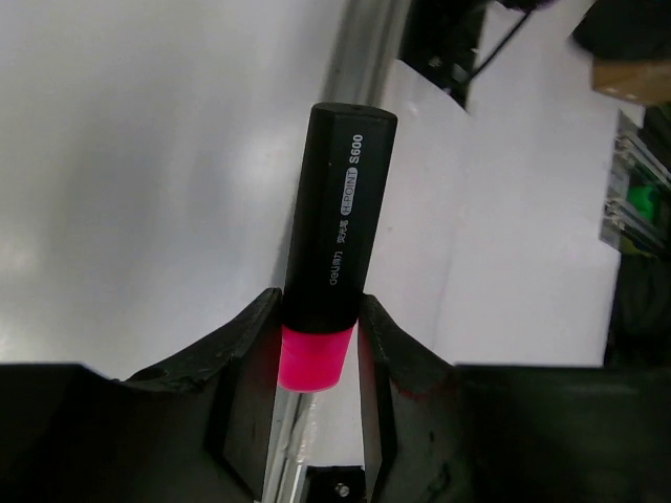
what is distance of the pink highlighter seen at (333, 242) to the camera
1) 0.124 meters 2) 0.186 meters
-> 1
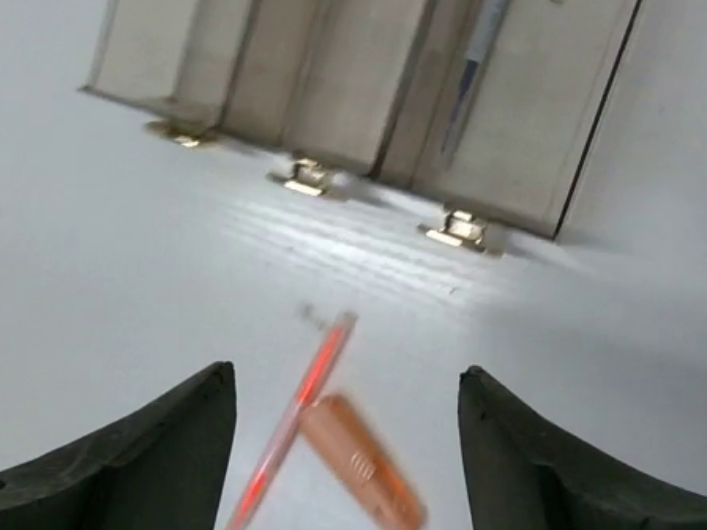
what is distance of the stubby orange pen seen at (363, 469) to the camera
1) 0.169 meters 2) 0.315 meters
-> 2
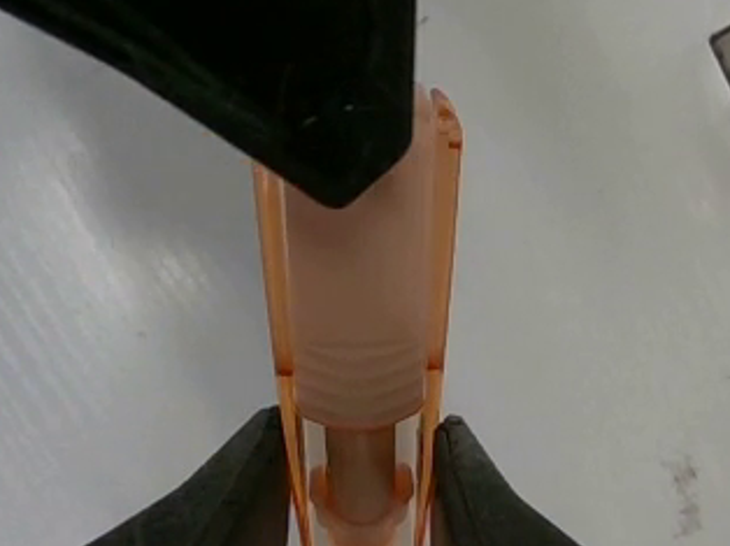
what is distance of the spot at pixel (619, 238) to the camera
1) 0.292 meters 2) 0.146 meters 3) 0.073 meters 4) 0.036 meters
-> 1
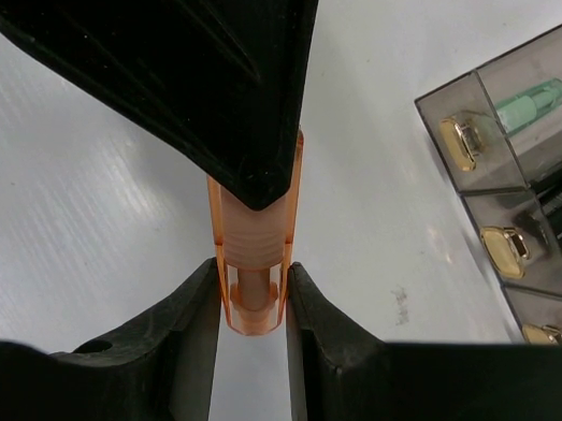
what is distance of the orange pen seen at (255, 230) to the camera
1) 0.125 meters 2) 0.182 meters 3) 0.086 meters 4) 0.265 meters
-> 1
